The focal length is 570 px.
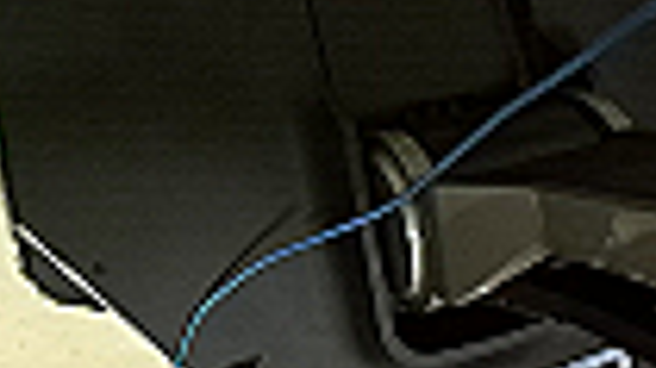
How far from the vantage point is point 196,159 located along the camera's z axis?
39.8cm

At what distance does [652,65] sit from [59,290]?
1.693 feet

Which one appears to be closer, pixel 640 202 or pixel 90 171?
pixel 640 202

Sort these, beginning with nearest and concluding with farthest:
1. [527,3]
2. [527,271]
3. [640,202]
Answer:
[640,202] < [527,271] < [527,3]

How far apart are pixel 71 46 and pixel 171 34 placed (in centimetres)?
6.5

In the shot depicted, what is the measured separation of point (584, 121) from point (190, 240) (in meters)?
0.280

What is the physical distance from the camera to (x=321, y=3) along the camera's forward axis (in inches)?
17.76

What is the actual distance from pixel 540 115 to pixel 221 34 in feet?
0.752

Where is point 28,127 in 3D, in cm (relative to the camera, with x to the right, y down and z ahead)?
(-19.7, -3.8, 38.0)

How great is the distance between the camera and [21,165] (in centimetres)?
38.0

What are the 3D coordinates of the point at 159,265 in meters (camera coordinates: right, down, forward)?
(-0.114, 0.055, 0.395)

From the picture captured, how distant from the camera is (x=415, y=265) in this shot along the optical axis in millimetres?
355

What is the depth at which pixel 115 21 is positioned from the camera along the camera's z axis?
0.388 m

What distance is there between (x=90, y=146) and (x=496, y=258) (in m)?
0.271

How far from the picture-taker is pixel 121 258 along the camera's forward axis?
392 mm

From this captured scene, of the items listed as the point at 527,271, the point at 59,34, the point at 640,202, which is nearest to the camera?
the point at 640,202

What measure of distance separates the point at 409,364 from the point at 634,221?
215mm

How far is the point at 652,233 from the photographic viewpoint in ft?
0.760

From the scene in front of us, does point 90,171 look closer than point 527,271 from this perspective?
No

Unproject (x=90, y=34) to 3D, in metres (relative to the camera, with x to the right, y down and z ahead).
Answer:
(-0.161, -0.102, 0.384)

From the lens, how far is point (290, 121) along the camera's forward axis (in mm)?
406

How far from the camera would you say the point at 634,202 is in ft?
0.770
